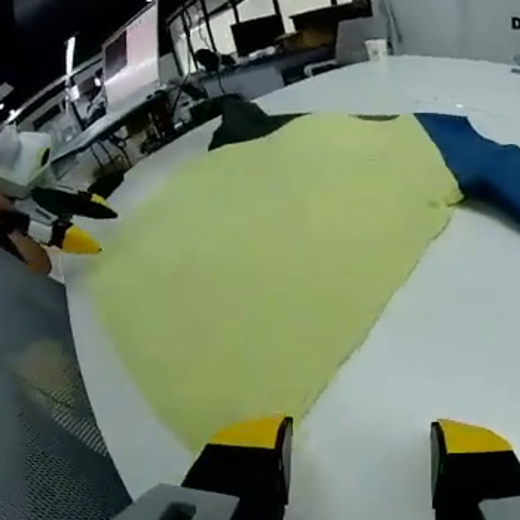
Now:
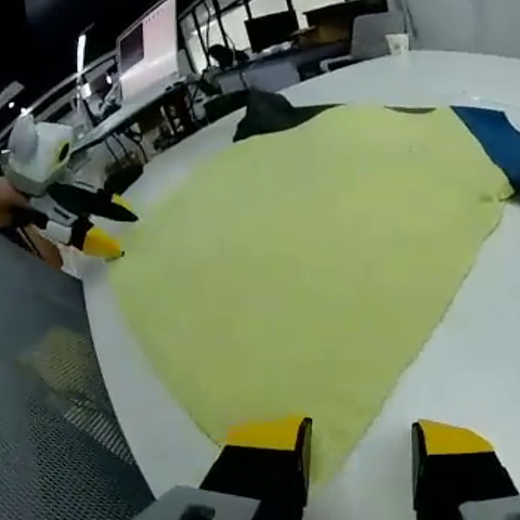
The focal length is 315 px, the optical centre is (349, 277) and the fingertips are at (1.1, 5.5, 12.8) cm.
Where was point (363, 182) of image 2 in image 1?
[322, 190]
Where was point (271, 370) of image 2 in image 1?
[232, 372]
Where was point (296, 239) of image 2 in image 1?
[257, 246]
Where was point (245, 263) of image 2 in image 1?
[212, 268]
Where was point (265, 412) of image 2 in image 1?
[226, 412]
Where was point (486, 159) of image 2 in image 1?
[442, 165]
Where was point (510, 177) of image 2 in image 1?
[460, 182]
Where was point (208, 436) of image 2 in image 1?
[177, 436]
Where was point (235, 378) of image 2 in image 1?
[200, 379]
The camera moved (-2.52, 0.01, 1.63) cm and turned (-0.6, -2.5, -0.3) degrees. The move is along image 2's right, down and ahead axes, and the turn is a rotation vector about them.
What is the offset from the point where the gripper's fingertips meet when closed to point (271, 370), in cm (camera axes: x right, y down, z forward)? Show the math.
In image 1: (232, 372)
Lens distortion: too large to triangulate
Depth ≈ 15.8 cm
Right of the camera ≈ -4.2 cm
Down from the camera ≈ 4.9 cm
From the fingertips = (right, down, depth) − fingertips = (-4.2, 4.9, 15.8) − (1.1, 5.5, 12.8) = (-5.3, -0.6, 3.0) cm
Between the fingers? no
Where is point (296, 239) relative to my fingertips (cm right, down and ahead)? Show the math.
In image 1: (257, 246)
Lens distortion: too large to triangulate
Depth ≈ 22.9 cm
Right of the camera = (x − centre x) × depth ÷ focal length = (296 − 349) × 22.9 ÷ 315 = -3.9 cm
Down from the camera = (y − centre y) × depth ÷ focal length = (239 − 277) × 22.9 ÷ 315 = -2.8 cm
From the fingertips = (right, down, depth) − fingertips = (-3.9, -2.8, 22.9) − (1.1, 5.5, 12.8) = (-5.0, -8.3, 10.1) cm
Between the fingers? no
